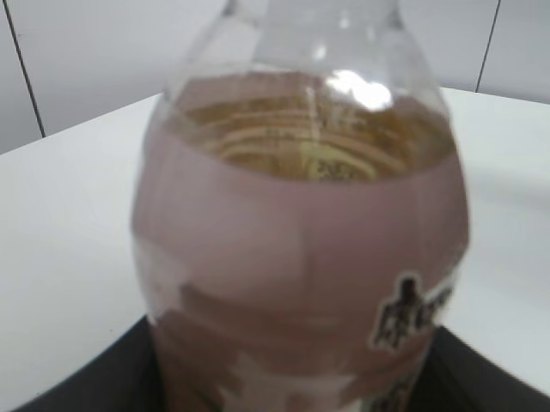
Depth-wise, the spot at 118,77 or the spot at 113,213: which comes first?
The spot at 113,213.
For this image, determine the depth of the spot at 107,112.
About 54.4 cm.
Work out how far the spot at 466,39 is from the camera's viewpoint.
About 55.0 cm.
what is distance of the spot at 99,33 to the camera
About 50.0 cm.
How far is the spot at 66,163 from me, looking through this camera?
About 38.9 cm.
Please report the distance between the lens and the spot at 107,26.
About 50.6 cm.
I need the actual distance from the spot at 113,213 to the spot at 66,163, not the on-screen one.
About 10.4 cm.
